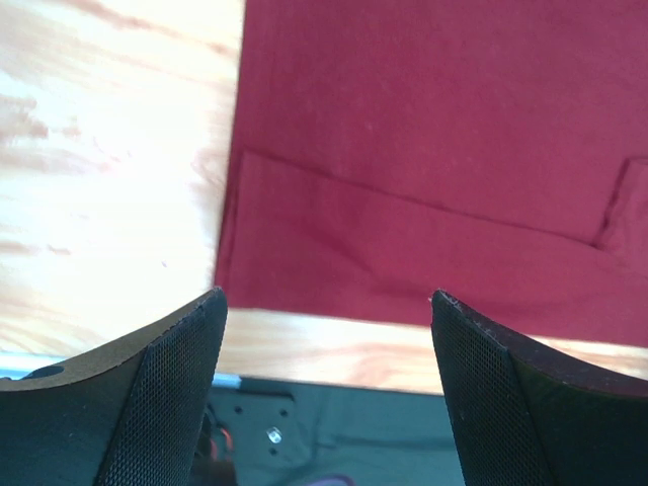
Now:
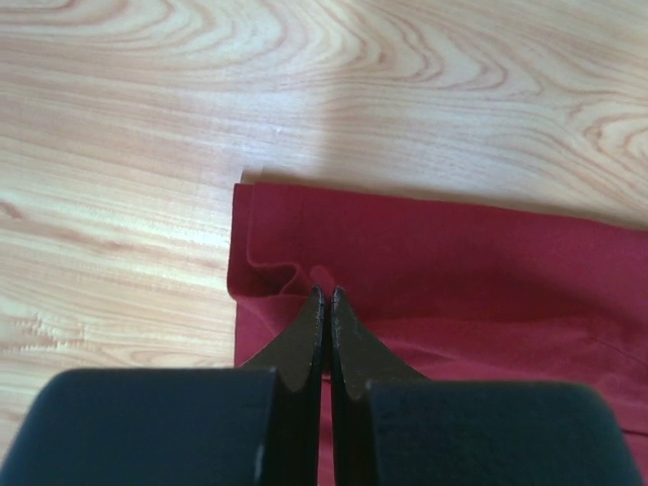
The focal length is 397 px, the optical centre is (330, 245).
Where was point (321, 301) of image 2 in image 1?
on the gripper
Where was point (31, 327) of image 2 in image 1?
[26, 114]
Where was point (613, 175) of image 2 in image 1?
out of view
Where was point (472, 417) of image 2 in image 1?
on the gripper
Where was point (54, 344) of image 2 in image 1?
[45, 133]
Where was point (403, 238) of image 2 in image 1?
[366, 31]
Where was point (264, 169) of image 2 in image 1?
out of view
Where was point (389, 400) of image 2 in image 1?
on the gripper
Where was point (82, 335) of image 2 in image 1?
[78, 126]
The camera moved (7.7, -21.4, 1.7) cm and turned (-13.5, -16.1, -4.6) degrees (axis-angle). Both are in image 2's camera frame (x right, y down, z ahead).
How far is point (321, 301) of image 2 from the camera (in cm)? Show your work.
Match in image 1: it moves with the camera, so can't triangulate
Depth ~ 12.9 cm
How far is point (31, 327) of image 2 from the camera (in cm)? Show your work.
Match in image 1: (26, 114)
Lens distortion: small
Without the rotation = (26, 114) rotated by (13.5, 16.1, 4.6) degrees = (167, 11)
Parallax in y = 11 - 327 = -316 px
Pixels from centre = 11 - 245 = -234 px
Depth = (focal length * move down - pixels from centre * move ahead) / parallax = (397 * (-21.4) - (-234) * 1.7) / (-316) = (-8495.8 - (-397.8)) / (-316) = -8098 / (-316) = 25.6 cm
